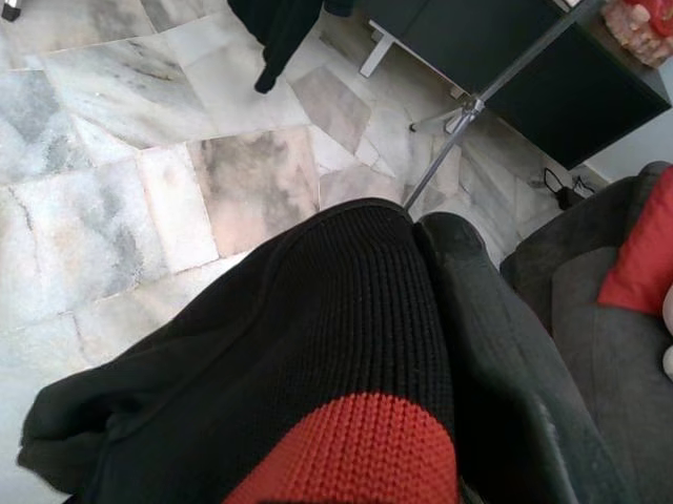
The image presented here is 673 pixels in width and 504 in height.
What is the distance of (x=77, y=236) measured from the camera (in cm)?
82.1

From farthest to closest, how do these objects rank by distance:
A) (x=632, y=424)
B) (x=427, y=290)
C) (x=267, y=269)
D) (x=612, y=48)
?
1. (x=612, y=48)
2. (x=632, y=424)
3. (x=267, y=269)
4. (x=427, y=290)

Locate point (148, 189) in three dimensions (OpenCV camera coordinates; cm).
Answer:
(-40.7, -12.1, 93.2)

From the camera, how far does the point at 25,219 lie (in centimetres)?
79.2

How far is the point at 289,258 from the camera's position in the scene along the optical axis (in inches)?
3.72

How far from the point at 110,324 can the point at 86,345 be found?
5.2 cm

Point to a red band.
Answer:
(363,452)

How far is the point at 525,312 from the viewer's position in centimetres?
7.2

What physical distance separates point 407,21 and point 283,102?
0.436 meters

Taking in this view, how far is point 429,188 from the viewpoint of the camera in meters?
1.410

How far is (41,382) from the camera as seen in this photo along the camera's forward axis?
701mm

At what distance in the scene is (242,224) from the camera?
1.007 m

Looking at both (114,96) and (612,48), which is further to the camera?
(612,48)

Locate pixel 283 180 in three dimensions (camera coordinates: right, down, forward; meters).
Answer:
(-0.136, -0.171, 1.125)

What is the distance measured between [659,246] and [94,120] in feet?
4.194

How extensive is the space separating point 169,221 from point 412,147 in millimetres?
873

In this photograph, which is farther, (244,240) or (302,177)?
(302,177)

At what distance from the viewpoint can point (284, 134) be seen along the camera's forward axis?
1.196 meters
